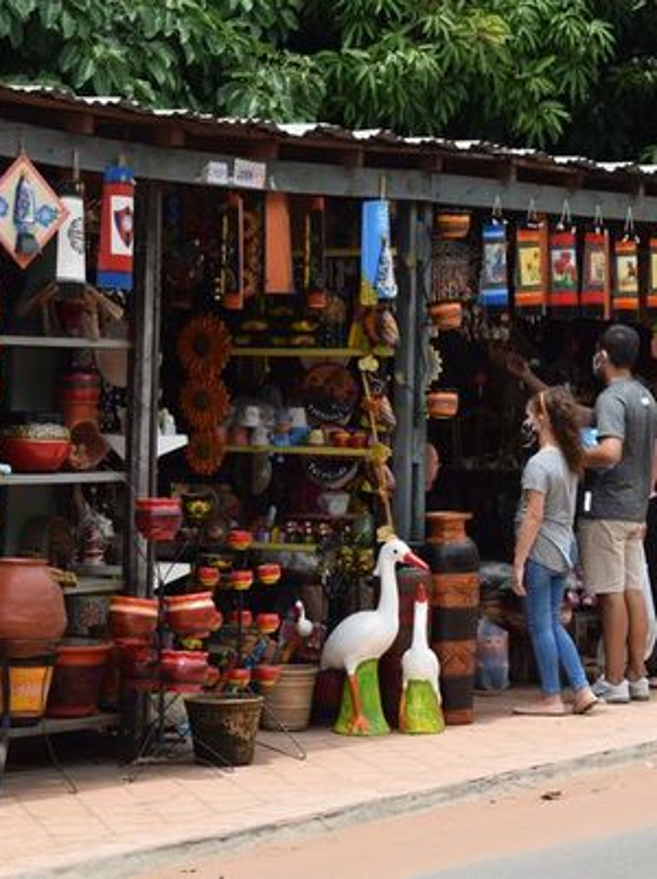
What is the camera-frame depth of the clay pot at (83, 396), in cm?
1135.9
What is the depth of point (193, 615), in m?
11.01
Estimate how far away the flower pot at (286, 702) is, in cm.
1222.7
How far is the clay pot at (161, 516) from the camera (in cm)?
1096.9
